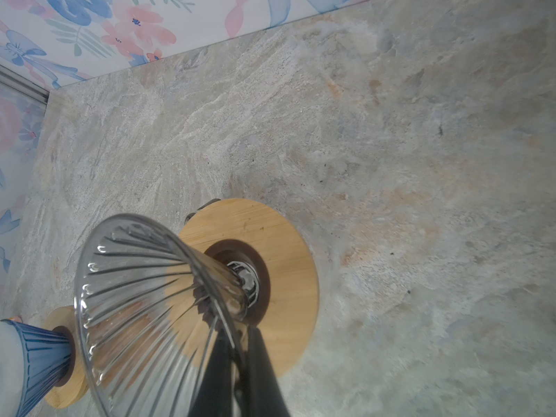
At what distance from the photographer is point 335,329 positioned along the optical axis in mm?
253

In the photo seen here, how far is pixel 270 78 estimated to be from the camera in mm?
324

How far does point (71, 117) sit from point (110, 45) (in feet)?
0.643

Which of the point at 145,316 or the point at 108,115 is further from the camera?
the point at 108,115

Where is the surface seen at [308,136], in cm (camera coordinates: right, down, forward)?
(3.3, -8.2, 29.5)

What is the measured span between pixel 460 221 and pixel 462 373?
119mm

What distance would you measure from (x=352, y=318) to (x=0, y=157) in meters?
0.838

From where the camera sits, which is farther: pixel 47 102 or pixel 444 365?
pixel 47 102

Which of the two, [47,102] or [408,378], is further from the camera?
[47,102]

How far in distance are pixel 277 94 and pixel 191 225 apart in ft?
0.718

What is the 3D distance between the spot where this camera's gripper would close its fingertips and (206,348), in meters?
0.064

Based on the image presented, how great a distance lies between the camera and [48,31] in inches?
14.25

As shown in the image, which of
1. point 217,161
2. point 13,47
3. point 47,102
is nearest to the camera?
point 217,161

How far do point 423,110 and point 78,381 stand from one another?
17.61 inches

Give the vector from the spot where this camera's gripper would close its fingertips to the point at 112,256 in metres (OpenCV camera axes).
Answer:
(-0.069, -0.026, 0.017)

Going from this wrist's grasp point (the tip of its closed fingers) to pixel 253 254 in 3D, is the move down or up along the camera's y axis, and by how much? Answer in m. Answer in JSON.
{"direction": "up", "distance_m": 0.021}

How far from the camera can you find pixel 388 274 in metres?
0.250

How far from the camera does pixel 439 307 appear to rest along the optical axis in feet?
0.774

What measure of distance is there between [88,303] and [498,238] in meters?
0.310

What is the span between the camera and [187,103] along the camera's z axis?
0.362m

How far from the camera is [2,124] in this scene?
0.480 meters

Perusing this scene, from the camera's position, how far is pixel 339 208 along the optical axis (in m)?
0.272

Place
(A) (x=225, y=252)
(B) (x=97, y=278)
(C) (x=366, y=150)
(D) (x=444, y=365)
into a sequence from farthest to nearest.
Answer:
(C) (x=366, y=150) > (D) (x=444, y=365) > (A) (x=225, y=252) > (B) (x=97, y=278)

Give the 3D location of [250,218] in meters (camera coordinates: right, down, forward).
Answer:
(-0.021, 0.007, 0.167)

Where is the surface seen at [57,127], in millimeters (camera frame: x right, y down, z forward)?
(-523, -182, 474)

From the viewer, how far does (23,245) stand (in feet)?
1.461

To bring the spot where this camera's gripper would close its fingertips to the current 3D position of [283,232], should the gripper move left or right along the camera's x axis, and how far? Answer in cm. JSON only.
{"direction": "right", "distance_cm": 2.0}
